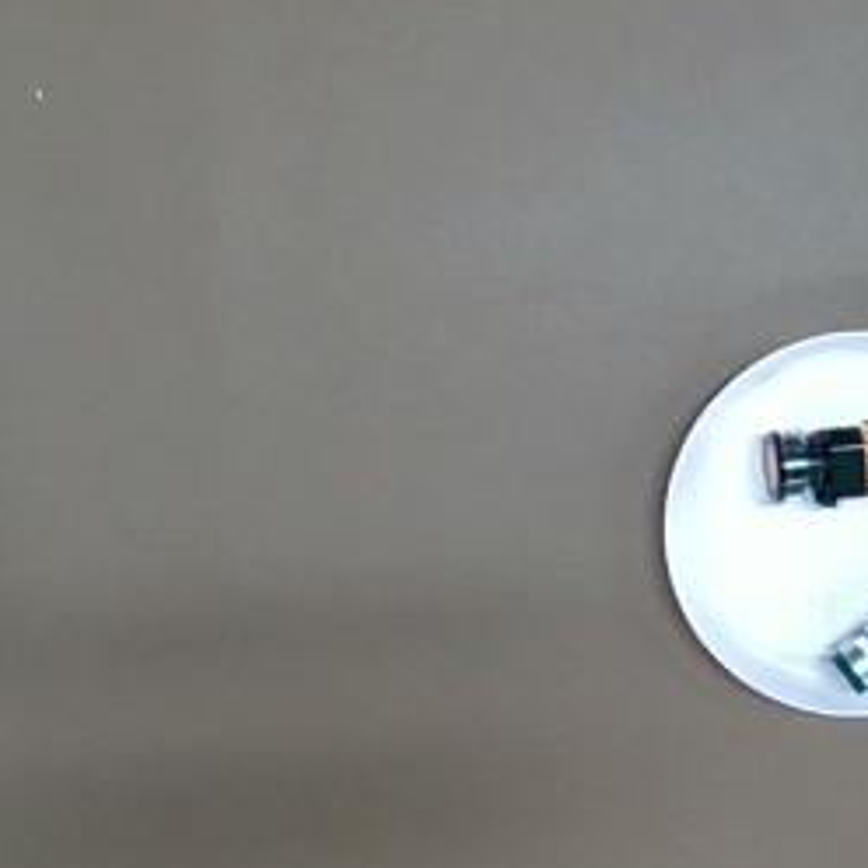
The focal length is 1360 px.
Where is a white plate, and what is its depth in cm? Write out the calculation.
Location: (768, 579)
Edge pixels: (859, 334), (859, 715)
Span in the image = 715 − 334 = 381 px
Actual span ≈ 18.3 cm
Depth = focal length × actual span / span in the image = 1360 × 18.3 / 381 = 65.3 cm
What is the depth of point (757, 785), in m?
0.677
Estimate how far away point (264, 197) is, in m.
0.651
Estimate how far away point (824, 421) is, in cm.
65.1
